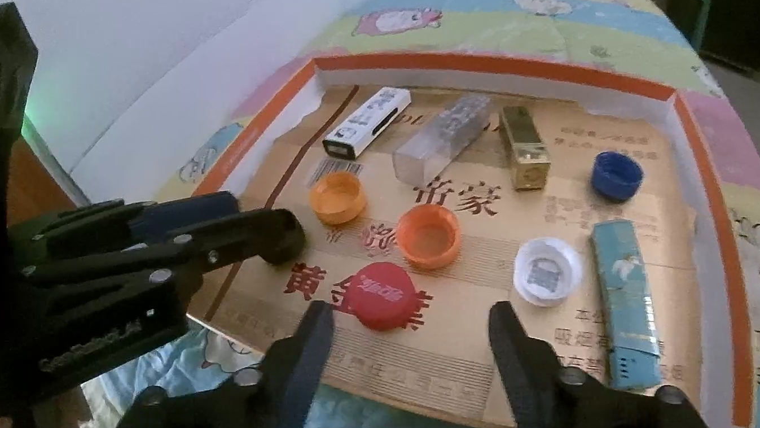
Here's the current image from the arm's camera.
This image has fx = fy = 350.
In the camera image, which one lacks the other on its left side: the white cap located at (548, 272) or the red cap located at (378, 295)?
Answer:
The red cap
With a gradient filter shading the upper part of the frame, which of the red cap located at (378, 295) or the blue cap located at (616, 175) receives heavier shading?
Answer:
The blue cap
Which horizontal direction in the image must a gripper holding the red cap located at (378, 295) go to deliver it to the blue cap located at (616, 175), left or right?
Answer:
Right
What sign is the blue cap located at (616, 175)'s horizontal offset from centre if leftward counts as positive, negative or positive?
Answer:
Negative
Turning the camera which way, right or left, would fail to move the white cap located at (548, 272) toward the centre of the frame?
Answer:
Left
